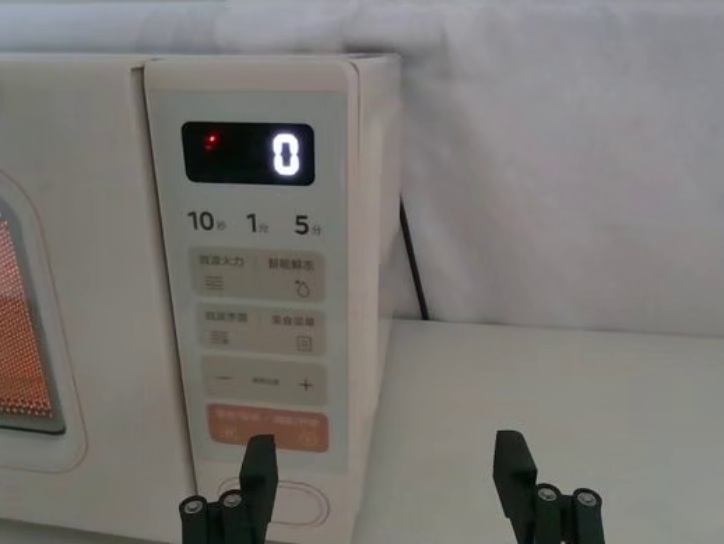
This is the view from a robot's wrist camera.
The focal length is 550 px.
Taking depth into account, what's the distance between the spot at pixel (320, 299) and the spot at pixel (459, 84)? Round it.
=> 31 cm
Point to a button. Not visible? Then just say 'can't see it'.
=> (288, 502)
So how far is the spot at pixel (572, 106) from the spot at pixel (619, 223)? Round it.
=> 11 cm
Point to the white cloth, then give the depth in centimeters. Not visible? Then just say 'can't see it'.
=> (583, 151), 47 cm
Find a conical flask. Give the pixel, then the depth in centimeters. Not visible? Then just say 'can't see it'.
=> can't see it
